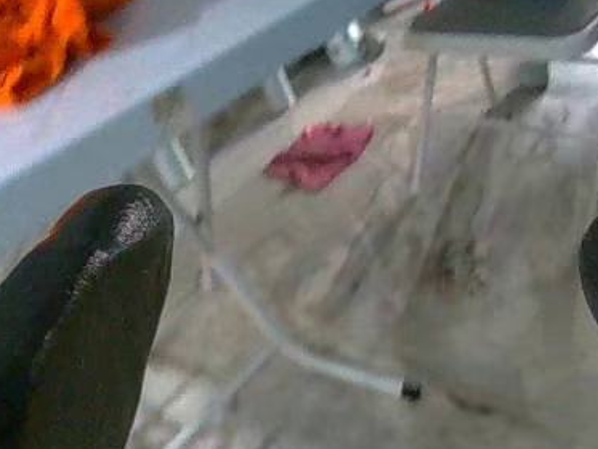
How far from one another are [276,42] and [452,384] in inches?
27.64

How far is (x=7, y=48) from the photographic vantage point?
558 millimetres

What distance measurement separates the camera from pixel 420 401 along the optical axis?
1050 mm

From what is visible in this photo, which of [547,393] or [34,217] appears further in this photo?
[547,393]

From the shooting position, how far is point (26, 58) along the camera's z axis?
1.852 ft

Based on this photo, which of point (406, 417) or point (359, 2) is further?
point (406, 417)

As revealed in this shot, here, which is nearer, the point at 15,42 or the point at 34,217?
the point at 34,217

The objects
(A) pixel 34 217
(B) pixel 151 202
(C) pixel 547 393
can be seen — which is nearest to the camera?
(B) pixel 151 202

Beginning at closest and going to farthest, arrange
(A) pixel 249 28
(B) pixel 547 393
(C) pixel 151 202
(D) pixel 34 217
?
1. (C) pixel 151 202
2. (D) pixel 34 217
3. (A) pixel 249 28
4. (B) pixel 547 393

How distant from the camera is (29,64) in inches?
21.81

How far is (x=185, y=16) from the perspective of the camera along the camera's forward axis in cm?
62.5

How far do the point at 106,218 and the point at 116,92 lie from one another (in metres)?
0.441

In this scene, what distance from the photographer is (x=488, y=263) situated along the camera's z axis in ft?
4.046

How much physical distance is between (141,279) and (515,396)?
1.014 meters

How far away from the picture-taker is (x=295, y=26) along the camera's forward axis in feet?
1.853

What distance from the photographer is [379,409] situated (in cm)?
106.5

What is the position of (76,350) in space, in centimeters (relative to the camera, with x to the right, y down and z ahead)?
(-2.3, 1.3, 7.1)

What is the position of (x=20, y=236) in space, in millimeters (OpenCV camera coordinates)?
(-181, 7, 439)

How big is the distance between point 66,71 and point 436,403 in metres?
0.751

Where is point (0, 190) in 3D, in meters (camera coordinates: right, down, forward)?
(-0.188, -0.022, 0.425)

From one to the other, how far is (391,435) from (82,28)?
751 millimetres

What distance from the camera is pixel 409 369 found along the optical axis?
1102mm

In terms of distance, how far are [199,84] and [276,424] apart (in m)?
0.746
